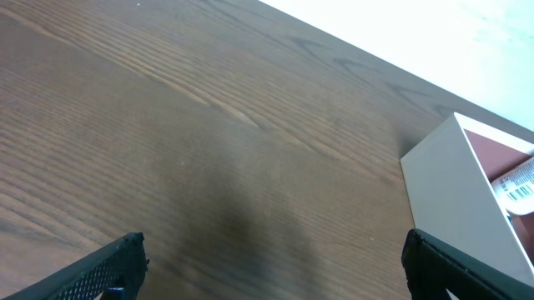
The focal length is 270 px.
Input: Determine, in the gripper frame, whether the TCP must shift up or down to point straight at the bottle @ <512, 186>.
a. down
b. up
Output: a
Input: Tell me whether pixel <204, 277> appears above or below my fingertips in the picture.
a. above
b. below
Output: b
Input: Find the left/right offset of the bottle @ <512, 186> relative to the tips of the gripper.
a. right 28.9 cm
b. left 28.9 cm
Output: a
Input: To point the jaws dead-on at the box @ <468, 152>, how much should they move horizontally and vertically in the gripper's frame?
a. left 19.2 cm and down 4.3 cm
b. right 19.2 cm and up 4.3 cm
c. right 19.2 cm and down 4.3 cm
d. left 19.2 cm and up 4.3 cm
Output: c
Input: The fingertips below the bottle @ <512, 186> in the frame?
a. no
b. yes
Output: b
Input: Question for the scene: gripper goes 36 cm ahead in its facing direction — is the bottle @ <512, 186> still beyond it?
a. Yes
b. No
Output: b
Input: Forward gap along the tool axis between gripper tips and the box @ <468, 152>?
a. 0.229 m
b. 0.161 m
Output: b
